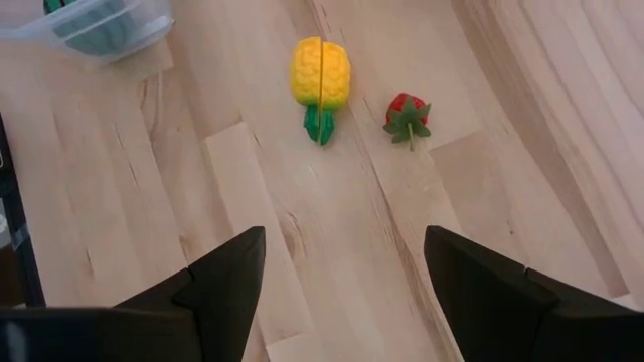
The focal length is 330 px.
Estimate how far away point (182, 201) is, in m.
0.295
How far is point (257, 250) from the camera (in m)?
0.093
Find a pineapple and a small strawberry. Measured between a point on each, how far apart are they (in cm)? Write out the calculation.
Pineapple: at (320, 66), depth ≈ 24.2 cm
Small strawberry: at (408, 111), depth ≈ 24.2 cm
Difference across the image ≈ 7.3 cm
Depth difference = 24.2 - 24.2 = 0.0 cm
Distance = √(difference across the image² + depth difference²) = √(7.3² + 0.0²) = 7.3 cm
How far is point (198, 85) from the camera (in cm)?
30.5
